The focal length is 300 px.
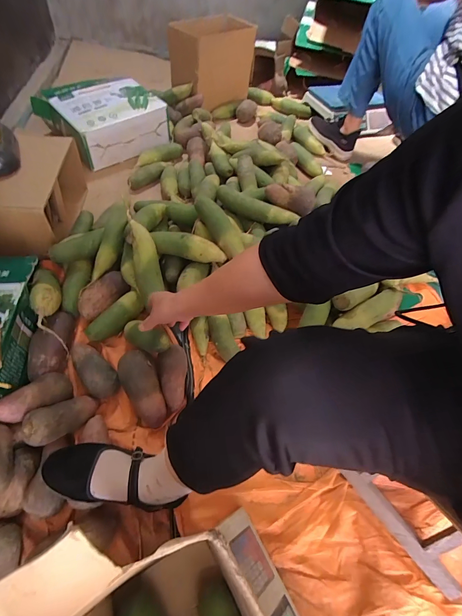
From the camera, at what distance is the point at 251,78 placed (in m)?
1.643

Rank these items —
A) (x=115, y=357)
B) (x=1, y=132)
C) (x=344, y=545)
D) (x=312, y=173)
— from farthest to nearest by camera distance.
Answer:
1. (x=312, y=173)
2. (x=1, y=132)
3. (x=115, y=357)
4. (x=344, y=545)

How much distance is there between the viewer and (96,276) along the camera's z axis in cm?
74.9

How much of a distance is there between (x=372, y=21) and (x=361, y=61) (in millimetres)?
108

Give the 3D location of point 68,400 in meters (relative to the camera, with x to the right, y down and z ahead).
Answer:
(-0.328, 0.189, 0.558)

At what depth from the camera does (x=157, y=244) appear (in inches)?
29.09

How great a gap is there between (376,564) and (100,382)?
1.951ft

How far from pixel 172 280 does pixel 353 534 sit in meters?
0.651

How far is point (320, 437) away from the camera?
0.235 meters

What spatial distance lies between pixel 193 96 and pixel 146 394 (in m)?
1.384

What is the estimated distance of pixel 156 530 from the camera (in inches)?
19.31

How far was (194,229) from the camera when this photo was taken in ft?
2.585

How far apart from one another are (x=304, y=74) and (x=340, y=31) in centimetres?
23.3

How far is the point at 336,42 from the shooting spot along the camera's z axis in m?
1.687

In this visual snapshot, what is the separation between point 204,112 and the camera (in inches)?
54.30

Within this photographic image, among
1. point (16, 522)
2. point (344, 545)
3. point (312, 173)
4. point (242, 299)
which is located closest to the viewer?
point (242, 299)

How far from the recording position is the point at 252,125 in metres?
1.519

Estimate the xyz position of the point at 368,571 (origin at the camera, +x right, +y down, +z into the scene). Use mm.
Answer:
(229, 450, 495)

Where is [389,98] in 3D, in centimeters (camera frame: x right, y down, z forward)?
(56.3, -75.3, 117.0)

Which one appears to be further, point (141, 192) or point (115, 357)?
point (141, 192)

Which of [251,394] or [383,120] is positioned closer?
[251,394]

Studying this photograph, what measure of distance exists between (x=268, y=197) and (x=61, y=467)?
80.0 cm

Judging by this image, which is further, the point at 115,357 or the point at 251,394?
the point at 115,357
